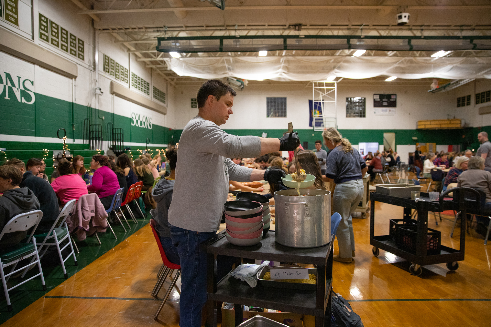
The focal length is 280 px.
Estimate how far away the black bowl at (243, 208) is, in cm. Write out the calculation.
Opposite edges: (224, 208), (262, 207)
Actual span: about 20.1 cm
Span in the image = sqrt((262 - 224)^2 + (208 - 207)^2) = 38 px
Depth = focal length * actual span / span in the image = 280 * 20.1 / 38 = 148.1 cm
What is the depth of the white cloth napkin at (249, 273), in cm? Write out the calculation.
Opposite edges: (267, 260), (251, 287)
Actual span: about 17.5 cm
Span in the image = sqrt((267 - 251)^2 + (287 - 260)^2) = 31 px
Depth = focal length * actual span / span in the image = 280 * 17.5 / 31 = 158.1 cm
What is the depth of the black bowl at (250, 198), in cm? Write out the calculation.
Opposite edges: (236, 194), (269, 201)
Actual span: about 20.5 cm
Span in the image = sqrt((269 - 236)^2 + (201 - 194)^2) = 34 px
Depth = focal length * actual span / span in the image = 280 * 20.5 / 34 = 168.8 cm
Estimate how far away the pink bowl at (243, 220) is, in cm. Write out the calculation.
Opposite edges: (225, 218), (262, 219)
Actual span: about 18.2 cm
Span in the image = sqrt((262 - 225)^2 + (219 - 218)^2) = 37 px
Depth = focal length * actual span / span in the image = 280 * 18.2 / 37 = 137.7 cm
